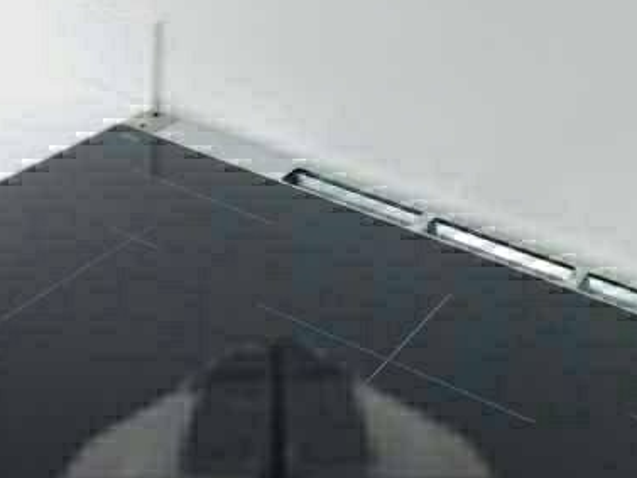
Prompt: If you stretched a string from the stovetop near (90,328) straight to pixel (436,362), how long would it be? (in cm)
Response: About 25.4 centimeters.

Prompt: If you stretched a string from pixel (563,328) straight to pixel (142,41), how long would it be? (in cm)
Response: About 51.4 centimeters.

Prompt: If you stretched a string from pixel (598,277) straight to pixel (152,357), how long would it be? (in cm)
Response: About 38.6 centimeters.

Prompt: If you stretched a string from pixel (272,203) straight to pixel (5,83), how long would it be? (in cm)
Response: About 37.5 centimeters.

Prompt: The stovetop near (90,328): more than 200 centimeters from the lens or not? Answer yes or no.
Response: No

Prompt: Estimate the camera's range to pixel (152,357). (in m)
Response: I'd say 0.792 meters.

